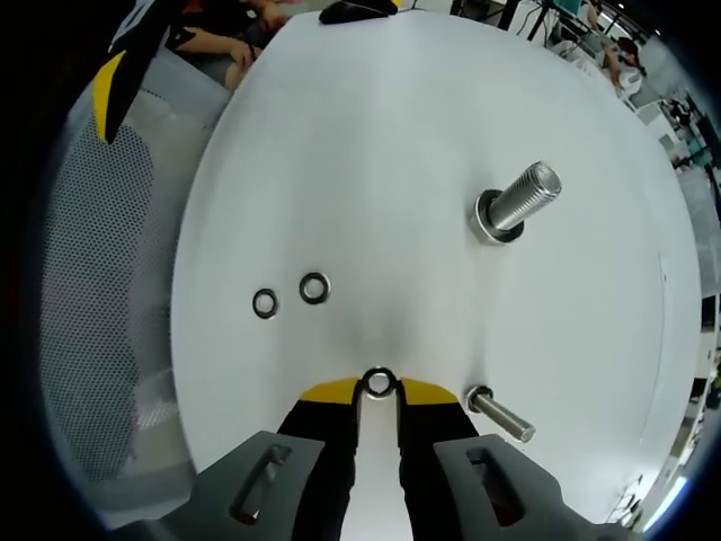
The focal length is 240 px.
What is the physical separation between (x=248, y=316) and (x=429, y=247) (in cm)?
12.1

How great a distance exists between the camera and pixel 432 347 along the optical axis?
13.2 centimetres

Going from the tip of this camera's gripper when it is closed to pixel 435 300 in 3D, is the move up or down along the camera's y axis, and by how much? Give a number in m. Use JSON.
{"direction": "up", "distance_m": 0.047}

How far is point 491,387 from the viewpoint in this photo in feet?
0.415

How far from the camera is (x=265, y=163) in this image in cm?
15.4

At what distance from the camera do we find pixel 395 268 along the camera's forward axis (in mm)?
140

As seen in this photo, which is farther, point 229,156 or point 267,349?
point 229,156

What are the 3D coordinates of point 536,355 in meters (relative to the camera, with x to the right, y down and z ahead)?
(0.116, 0.056, 0.129)

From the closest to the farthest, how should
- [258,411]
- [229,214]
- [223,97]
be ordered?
[258,411] → [229,214] → [223,97]

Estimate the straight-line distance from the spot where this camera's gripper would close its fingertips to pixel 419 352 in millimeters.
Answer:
31

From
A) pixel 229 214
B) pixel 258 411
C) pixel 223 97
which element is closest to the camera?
pixel 258 411

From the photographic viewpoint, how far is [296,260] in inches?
5.58

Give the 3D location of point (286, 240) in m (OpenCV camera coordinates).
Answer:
(-0.052, -0.022, 0.144)

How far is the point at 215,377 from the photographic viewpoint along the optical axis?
0.131 m

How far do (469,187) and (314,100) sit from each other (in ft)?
0.487

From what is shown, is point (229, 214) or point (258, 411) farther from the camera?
point (229, 214)

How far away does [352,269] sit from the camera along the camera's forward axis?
14.0 centimetres

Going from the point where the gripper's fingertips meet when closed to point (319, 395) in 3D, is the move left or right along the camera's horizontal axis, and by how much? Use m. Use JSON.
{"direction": "left", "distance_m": 0.023}

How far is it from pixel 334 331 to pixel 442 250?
81 mm

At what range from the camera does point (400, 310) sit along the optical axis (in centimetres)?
13.6

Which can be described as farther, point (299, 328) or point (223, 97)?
point (223, 97)

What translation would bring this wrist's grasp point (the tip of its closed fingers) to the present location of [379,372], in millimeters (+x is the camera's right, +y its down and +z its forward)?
(2, -9, -3)

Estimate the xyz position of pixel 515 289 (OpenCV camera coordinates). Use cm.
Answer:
(9.6, 0.9, 13.6)

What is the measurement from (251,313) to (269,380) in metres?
0.044

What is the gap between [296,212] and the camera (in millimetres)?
147

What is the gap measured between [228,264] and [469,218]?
0.164 metres

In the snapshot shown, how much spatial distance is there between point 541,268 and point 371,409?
148 mm
